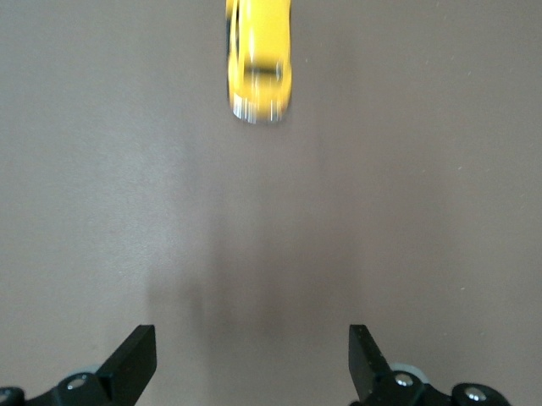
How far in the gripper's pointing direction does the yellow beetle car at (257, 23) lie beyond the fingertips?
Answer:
approx. 6.3 centimetres
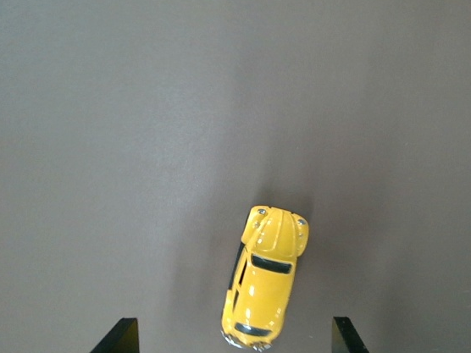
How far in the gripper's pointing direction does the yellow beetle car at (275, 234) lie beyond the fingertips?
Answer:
approx. 6.6 centimetres
